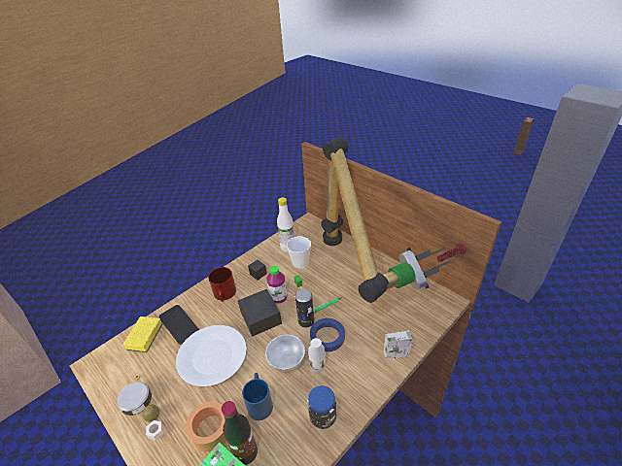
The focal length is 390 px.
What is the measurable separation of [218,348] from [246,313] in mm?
136

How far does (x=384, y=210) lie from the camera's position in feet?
4.54

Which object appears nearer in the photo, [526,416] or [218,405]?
[218,405]

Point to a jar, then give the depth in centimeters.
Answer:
[322, 407], 95.2 centimeters

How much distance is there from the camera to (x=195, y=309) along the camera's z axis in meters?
1.34

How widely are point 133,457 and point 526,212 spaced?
2022mm

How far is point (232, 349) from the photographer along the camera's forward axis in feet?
3.94

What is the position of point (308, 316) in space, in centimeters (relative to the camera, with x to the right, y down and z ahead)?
(-0.8, 26.4, 121.9)

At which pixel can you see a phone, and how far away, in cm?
(178,323), 128.6 cm

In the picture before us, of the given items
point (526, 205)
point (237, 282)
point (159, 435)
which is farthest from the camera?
point (526, 205)

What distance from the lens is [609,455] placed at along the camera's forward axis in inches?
65.42

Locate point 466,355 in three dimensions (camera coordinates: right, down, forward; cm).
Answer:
(82.6, 65.5, 206.5)

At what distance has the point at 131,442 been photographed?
3.305ft

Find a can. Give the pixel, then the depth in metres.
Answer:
[304,308], 1.189 metres

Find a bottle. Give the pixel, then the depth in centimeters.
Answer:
(317, 355), 108.0 centimeters

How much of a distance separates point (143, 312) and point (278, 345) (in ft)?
5.13

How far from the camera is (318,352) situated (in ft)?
3.54

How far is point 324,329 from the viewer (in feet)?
4.09

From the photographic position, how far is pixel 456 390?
6.299ft

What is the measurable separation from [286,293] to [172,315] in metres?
0.39

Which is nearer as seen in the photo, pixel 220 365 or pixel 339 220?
pixel 220 365
